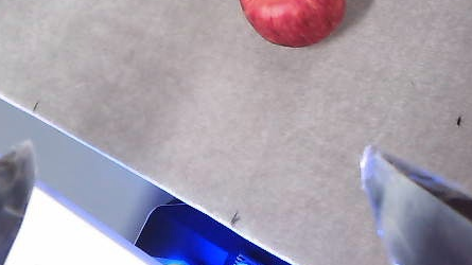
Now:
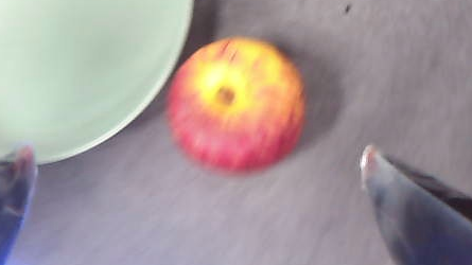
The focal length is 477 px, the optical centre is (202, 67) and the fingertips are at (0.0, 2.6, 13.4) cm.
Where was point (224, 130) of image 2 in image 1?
[282, 0]
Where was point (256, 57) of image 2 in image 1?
out of view
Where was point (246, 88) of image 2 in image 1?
out of view
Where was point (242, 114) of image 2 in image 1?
out of view
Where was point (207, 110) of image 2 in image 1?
out of view
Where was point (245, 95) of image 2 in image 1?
out of view
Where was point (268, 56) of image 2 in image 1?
out of view
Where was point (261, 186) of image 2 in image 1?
[322, 58]
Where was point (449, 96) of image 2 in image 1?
out of view
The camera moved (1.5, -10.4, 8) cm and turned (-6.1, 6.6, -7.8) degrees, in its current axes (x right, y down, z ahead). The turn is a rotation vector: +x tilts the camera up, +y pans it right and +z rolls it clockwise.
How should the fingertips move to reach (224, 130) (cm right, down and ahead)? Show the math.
In image 1: (282, 0)
Lens distortion: small
Without the rotation = (282, 0) rotated by (6.1, -6.6, 7.8) degrees = (239, -43)
Parallax in y = -43 - 130 = -173 px
Pixels from centre = -43 - 67 = -110 px
Depth = (focal length * move down - pixels from centre * move ahead) / parallax = (477 * (-10.4) - (-110) * 8) / (-173) = (-4960.8 - (-880)) / (-173) = -4080.8 / (-173) = 23.6 cm
Right of the camera = (x - centre x) * depth / focal length = (224 - 202) * 23.6 / 477 = 1.1 cm
Down from the camera = (y - centre y) * depth / focal length = (130 - 67) * 23.6 / 477 = 3.1 cm
Offset = (right, down, depth) - fingertips = (1.1, 3.1, 23.6) - (0.0, 2.6, 13.4) = (1.1, 0.5, 10.2) cm
Between the fingers? no
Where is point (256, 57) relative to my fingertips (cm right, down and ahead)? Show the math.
In image 1: out of view, so can't triangulate
Depth by eye: about 23.4 cm
Right of the camera = (x - centre x) * depth / focal length = (256 - 202) * 23.4 / 477 = 2.6 cm
Down from the camera = (y - centre y) * depth / focal length = (57 - 67) * 23.4 / 477 = -0.5 cm
Offset = (right, down, depth) - fingertips = (2.6, -0.5, 23.4) - (0.0, 2.6, 13.4) = (2.6, -3.1, 10.0) cm
Between the fingers? no
